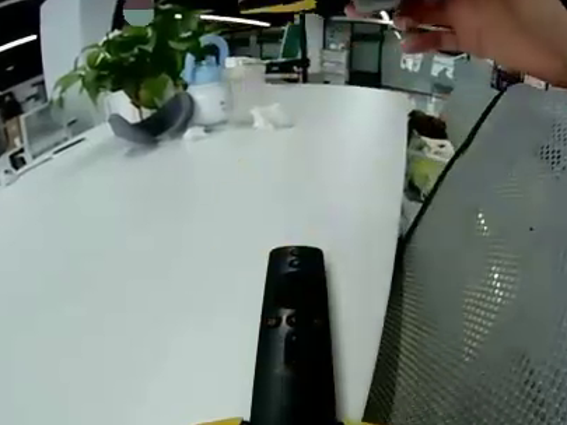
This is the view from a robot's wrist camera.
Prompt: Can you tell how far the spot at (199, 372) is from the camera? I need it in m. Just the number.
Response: 0.133

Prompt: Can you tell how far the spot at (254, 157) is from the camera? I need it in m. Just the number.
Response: 0.408

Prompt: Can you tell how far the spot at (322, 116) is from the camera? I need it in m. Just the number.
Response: 0.637

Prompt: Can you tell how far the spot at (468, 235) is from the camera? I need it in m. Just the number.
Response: 0.150

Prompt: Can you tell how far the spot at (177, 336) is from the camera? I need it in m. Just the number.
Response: 0.155

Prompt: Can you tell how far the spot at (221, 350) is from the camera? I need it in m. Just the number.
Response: 0.146

